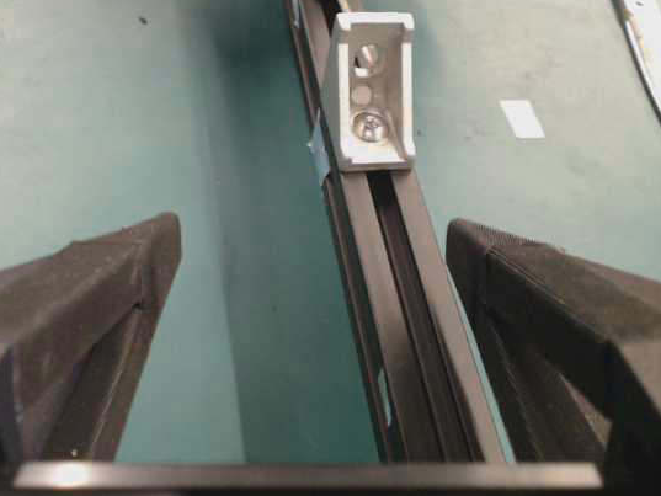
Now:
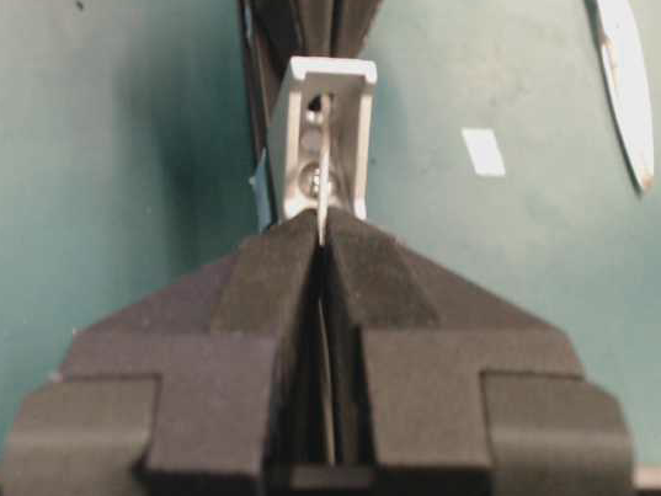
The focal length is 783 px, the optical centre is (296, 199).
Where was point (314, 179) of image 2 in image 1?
[366, 124]
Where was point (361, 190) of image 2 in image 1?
[408, 129]
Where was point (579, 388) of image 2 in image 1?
moved
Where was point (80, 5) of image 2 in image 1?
[143, 20]
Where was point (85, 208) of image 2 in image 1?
[162, 185]
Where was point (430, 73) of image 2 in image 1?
[465, 55]
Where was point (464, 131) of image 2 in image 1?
[502, 102]
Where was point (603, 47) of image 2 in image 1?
[627, 22]
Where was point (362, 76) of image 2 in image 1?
[401, 25]
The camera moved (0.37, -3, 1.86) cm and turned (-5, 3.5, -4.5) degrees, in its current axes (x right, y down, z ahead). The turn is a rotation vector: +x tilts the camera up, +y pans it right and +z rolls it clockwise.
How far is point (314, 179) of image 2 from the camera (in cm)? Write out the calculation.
Match in image 1: (366, 124)
Lens distortion: small
Corrected for the turn = (366, 124) rotated by (5, -3.5, 4.5) degrees = (327, 59)
Disparity in y = 59 - 179 = -120 px
Pixels from centre = 59 - 199 = -140 px
Depth = (focal length * move down - pixels from centre * move ahead) / disparity = (783 * (-3) - (-140) * 1.86) / (-120) = (-2349 - (-260.4)) / (-120) = -2088.6 / (-120) = 17.4 cm
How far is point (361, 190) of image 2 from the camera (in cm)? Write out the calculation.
Match in image 1: (408, 129)
Lens distortion: small
Corrected for the turn = (408, 129) rotated by (5, -3.5, 4.5) degrees = (368, 67)
Disparity in y = 67 - 190 = -123 px
Pixels from centre = 67 - 199 = -132 px
Depth = (focal length * move down - pixels from centre * move ahead) / disparity = (783 * (-3) - (-132) * 1.86) / (-123) = (-2349 - (-245.52)) / (-123) = -2103.48 / (-123) = 17.1 cm
